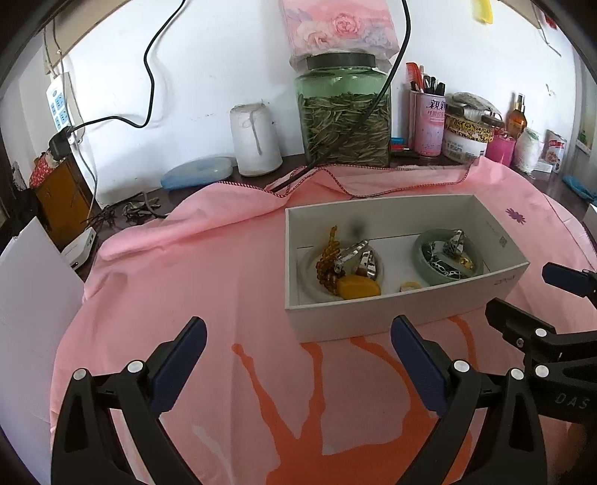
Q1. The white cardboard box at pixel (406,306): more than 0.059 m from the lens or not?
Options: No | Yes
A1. Yes

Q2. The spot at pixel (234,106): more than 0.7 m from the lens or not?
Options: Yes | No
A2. No

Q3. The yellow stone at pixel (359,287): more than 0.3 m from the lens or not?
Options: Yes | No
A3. No

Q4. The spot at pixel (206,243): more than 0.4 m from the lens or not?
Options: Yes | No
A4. No

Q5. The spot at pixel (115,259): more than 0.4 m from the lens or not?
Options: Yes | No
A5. No

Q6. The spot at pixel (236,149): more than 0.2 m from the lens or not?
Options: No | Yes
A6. Yes

